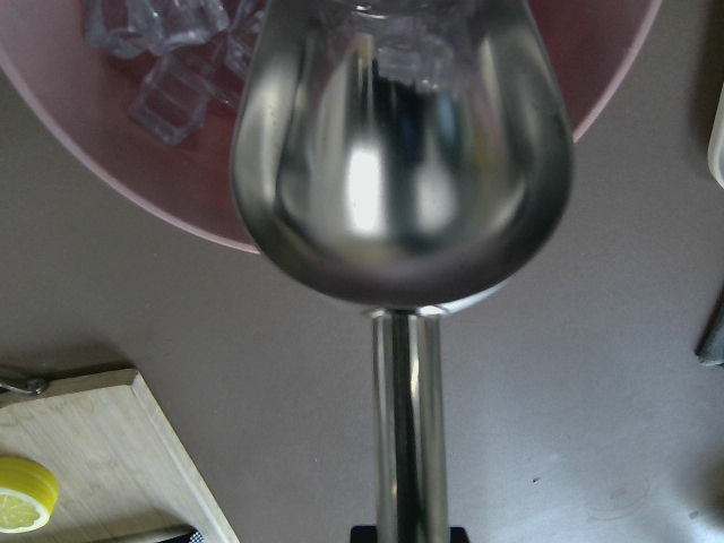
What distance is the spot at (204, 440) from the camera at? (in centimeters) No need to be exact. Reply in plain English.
The depth of the spot at (204, 440) is 39 centimeters.
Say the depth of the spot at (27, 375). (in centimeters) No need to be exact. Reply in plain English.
The spot at (27, 375) is at a depth of 35 centimeters.
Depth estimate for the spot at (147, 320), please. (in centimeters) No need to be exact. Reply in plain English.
The spot at (147, 320) has a depth from the camera of 33 centimeters.
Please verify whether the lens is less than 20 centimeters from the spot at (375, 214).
Yes
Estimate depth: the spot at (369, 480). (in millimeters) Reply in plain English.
The range from the camera to the spot at (369, 480) is 437 millimeters.
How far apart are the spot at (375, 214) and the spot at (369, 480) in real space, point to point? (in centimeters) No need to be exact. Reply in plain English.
The spot at (375, 214) and the spot at (369, 480) are 37 centimeters apart.
